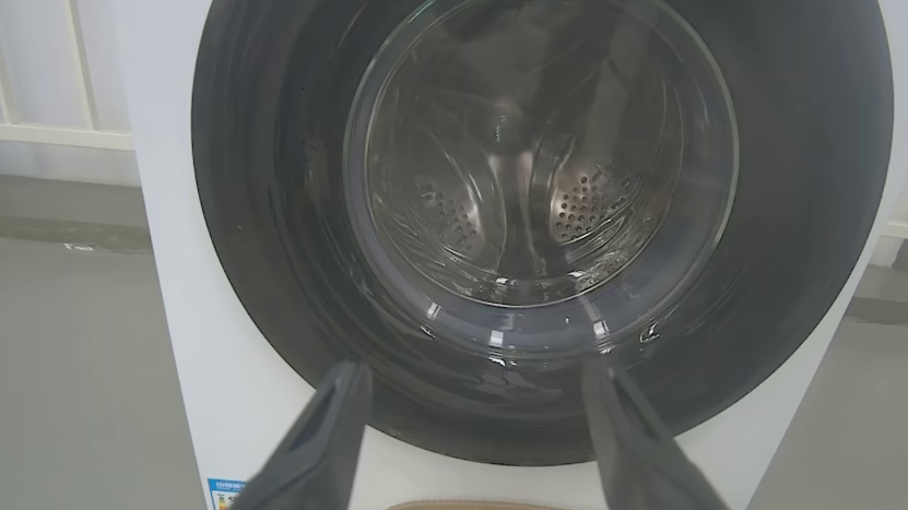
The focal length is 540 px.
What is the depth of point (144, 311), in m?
1.005
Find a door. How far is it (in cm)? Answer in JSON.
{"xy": [799, 168], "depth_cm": 37.2}
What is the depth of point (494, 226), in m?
0.465
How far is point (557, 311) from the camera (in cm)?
49.6
